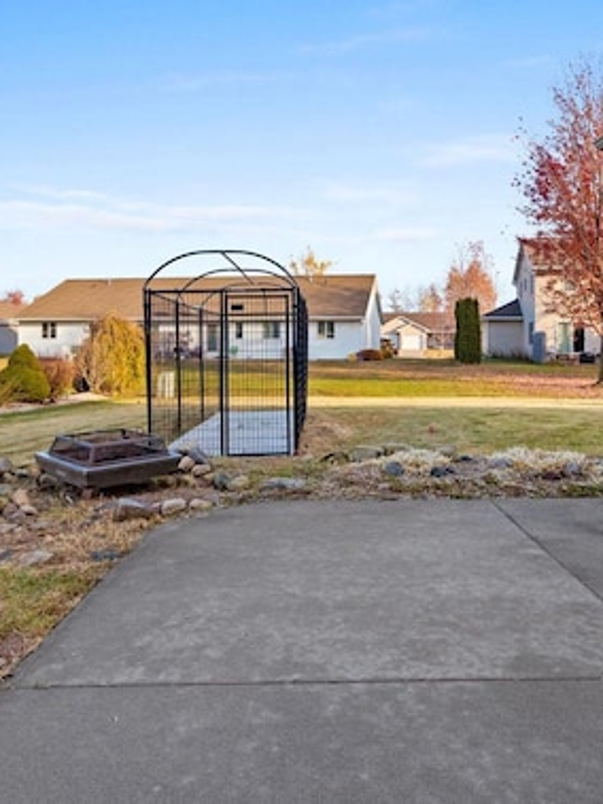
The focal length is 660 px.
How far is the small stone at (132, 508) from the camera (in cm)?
492.6
